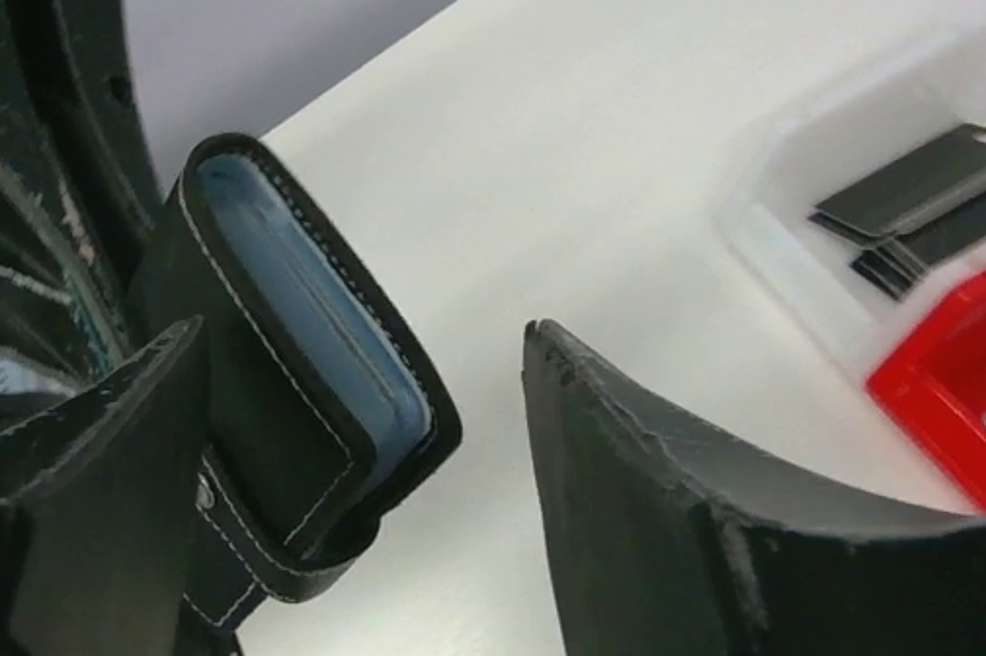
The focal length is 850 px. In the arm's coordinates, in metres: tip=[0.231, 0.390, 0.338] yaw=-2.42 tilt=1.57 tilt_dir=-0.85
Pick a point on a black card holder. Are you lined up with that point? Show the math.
Black card holder: pixel (334, 418)
Spot straight below the gripper: (365, 336)
Error right in the picture ≈ -0.005 m
Error up in the picture ≈ -0.014 m
Picture right, in the arm's axes = (cos(yaw), sin(yaw)) = (cos(-2.42), sin(-2.42)) = (-0.751, -0.661)
Picture up, in the arm's axes = (-sin(yaw), cos(yaw)) = (0.661, -0.751)
Move = error right × picture right + error up × picture up = -0.005 × (-0.751, -0.661) + (-0.014) × (0.661, -0.751) = (-0.005, 0.014) m
Goal = tip + move = (0.231, 0.390) + (-0.005, 0.014) = (0.226, 0.404) m
Length of the move = √((-0.005)² + 0.014²) = 0.015 m
Lined up (within 0.02 m)? 0.015 < 0.02, so yes
